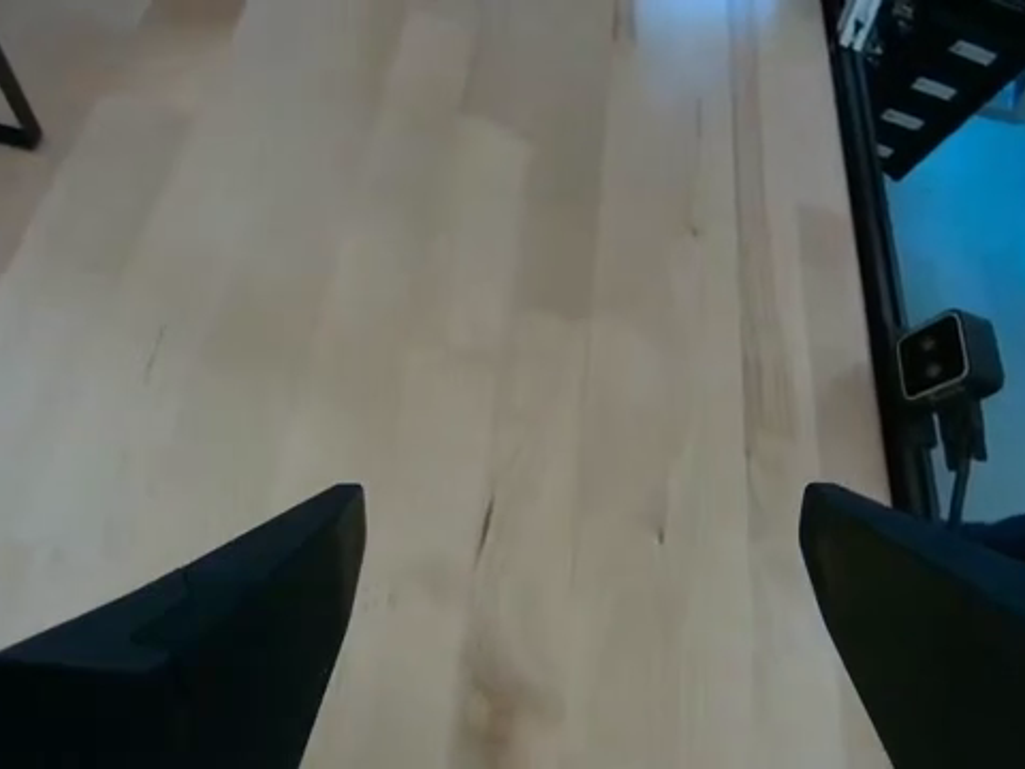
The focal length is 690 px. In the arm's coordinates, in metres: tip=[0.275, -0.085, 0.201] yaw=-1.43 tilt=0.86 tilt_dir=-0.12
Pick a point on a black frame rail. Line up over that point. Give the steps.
Black frame rail: pixel (20, 135)
Going straight down, the gripper lands at: (396, 656)
Gap right in the picture ≈ -0.206 m
Gap up in the picture ≈ 0.234 m
Picture right, in the arm's axes = (cos(yaw), sin(yaw)) = (cos(-1.43), sin(-1.43)) = (0.140, -0.990)
Picture up, in the arm's axes = (-sin(yaw), cos(yaw)) = (0.990, 0.140)
Move = gap right × picture right + gap up × picture up = -0.206 × (0.140, -0.990) + 0.234 × (0.990, 0.140) = (0.203, 0.237) m
Target = tip + move = (0.275, -0.085) + (0.203, 0.237) = (0.478, 0.152) m
Length of the move = √(0.203² + 0.237²) = 0.312 m
Lined up already (within 0.02 m)? 0.312 ≥ 0.02, so no
